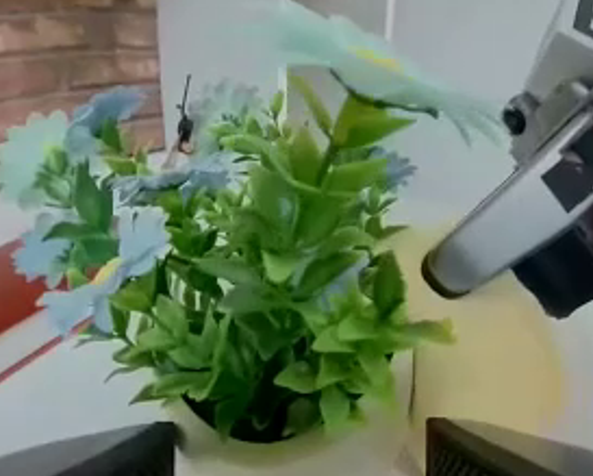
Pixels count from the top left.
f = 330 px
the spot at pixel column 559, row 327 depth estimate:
25.3 cm
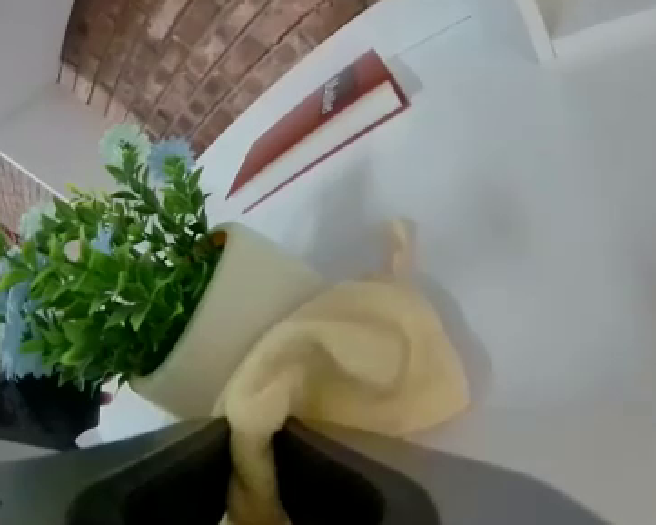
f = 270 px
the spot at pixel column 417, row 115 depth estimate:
25.0 cm
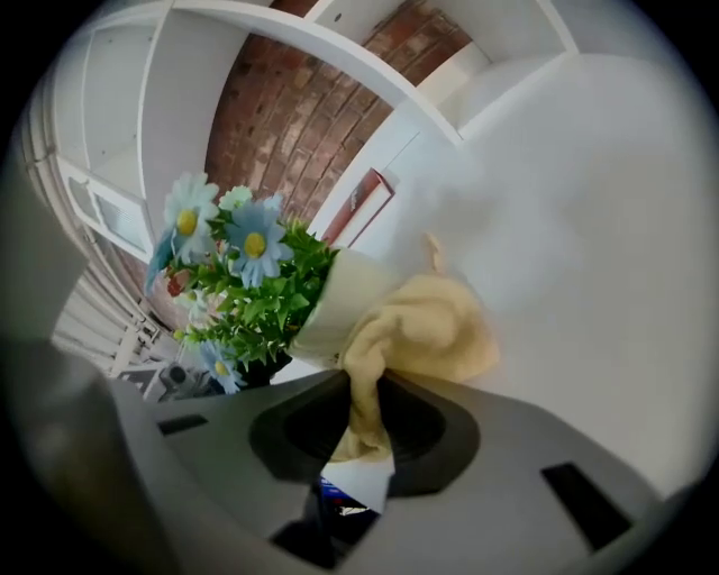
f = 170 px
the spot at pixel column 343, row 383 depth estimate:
8.9 cm
